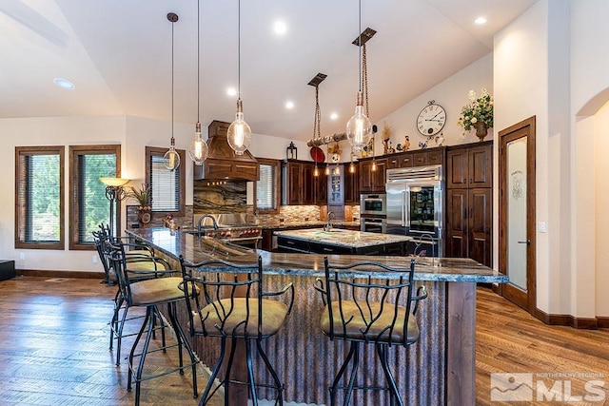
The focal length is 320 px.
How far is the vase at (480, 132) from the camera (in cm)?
514.8
